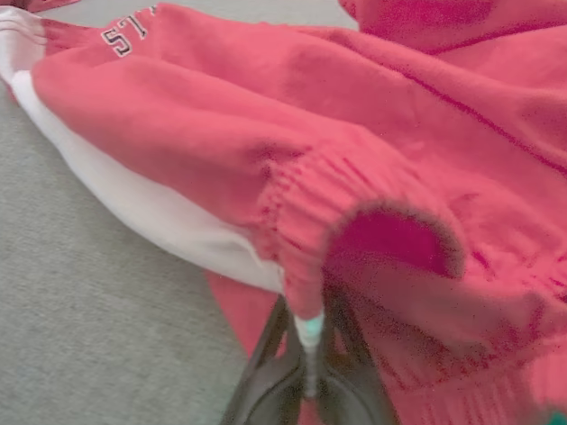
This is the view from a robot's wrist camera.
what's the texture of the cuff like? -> ribbed and gathered
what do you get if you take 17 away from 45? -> 28
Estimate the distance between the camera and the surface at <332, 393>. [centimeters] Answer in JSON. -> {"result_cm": 7.2}
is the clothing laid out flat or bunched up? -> bunched up and crumpled
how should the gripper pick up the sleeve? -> pinch the fabric firmly near the cuff and lift slowly so the rest doesn't snag.
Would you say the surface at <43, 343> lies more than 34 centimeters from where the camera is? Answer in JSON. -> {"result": false}
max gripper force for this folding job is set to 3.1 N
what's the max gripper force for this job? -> 3.1 N
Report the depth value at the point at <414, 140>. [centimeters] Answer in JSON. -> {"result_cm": 15.5}
